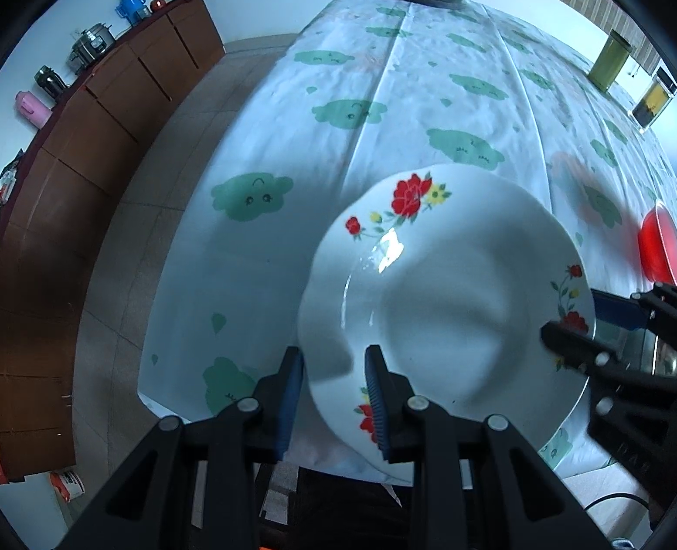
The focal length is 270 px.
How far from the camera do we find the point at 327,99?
217 mm

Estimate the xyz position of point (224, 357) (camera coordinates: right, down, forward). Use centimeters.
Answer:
(-7.7, 5.5, 16.3)

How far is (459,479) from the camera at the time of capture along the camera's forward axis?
0.044 m

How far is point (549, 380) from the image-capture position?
11.4cm

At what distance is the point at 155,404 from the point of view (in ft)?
0.517

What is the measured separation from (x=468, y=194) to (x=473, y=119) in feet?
0.427

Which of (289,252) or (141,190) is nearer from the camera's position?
(289,252)

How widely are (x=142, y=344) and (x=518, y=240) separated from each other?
142.1 centimetres

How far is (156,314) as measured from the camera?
0.175 m

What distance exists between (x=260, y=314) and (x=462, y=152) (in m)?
0.204

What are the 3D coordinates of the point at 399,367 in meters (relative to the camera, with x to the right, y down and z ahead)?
(0.035, 0.051, 0.140)

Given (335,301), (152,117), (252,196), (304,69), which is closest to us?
(335,301)

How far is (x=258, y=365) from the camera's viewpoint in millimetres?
160

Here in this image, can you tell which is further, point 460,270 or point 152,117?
point 152,117

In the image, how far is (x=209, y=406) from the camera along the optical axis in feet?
0.506

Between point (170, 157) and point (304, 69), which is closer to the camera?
point (304, 69)

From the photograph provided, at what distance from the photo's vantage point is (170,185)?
48.06 inches

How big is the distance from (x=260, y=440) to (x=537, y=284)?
0.171 metres

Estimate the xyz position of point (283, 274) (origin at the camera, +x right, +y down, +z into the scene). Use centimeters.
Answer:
(-3.7, -0.1, 17.4)

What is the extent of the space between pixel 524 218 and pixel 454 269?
59 mm

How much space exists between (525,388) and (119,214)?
1883 mm

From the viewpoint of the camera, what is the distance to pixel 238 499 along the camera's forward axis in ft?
0.132

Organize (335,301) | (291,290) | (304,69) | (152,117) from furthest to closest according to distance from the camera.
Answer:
(152,117) > (304,69) > (291,290) > (335,301)
